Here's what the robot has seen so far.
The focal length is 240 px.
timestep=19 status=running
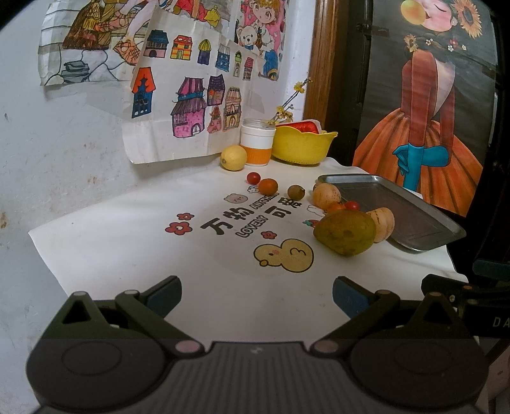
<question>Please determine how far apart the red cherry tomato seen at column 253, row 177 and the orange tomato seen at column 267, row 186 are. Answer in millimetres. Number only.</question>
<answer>53</answer>
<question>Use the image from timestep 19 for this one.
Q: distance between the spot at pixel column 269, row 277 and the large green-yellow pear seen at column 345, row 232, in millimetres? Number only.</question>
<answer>92</answer>
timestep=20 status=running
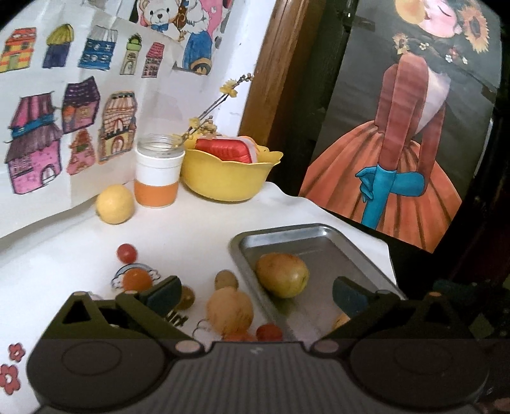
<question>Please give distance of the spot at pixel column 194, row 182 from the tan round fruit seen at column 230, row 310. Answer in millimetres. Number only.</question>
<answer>274</answer>
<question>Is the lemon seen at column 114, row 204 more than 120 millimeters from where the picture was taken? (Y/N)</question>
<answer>Y</answer>
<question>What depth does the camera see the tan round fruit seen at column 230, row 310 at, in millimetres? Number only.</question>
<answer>198</answer>
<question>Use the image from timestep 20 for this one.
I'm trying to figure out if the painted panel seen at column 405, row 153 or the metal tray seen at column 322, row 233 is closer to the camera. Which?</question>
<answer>metal tray</answer>
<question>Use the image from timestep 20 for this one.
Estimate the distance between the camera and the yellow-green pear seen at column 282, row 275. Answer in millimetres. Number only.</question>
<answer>246</answer>
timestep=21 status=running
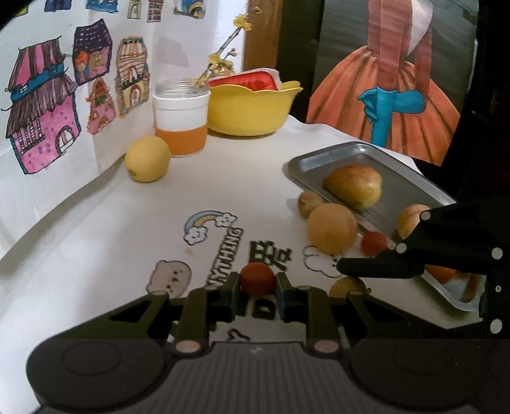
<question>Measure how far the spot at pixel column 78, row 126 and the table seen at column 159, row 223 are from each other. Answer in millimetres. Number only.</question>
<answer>128</answer>
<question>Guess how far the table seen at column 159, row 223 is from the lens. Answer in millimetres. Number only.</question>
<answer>214</answer>
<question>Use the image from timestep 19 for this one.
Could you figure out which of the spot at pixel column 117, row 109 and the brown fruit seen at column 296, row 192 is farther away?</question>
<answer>brown fruit seen at column 296, row 192</answer>
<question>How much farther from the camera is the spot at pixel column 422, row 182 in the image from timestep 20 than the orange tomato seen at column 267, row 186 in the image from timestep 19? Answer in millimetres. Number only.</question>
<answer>265</answer>
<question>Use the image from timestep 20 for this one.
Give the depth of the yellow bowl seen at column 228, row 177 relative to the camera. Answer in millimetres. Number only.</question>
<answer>387</answer>
